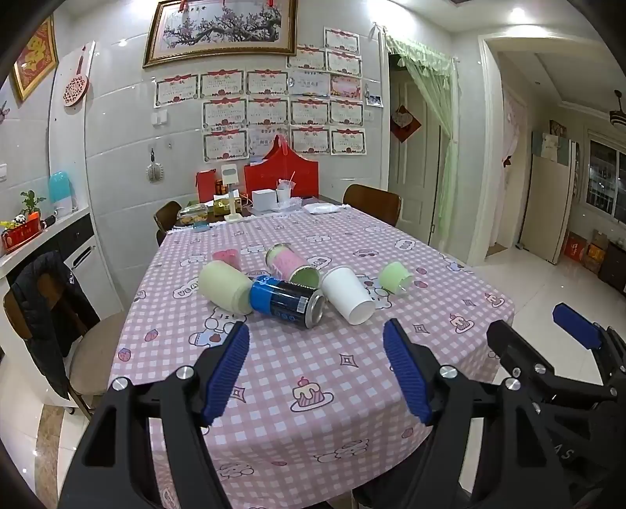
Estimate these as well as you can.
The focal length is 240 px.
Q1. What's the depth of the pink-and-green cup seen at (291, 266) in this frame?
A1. approx. 0.447 metres

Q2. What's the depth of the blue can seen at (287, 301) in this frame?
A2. approx. 0.365 metres

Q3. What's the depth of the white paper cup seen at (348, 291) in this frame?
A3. approx. 0.385 metres

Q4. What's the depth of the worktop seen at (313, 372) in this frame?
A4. approx. 0.301 metres

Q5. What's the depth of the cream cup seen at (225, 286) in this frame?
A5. approx. 0.385 metres

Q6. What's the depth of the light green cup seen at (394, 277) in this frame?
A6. approx. 0.444 metres

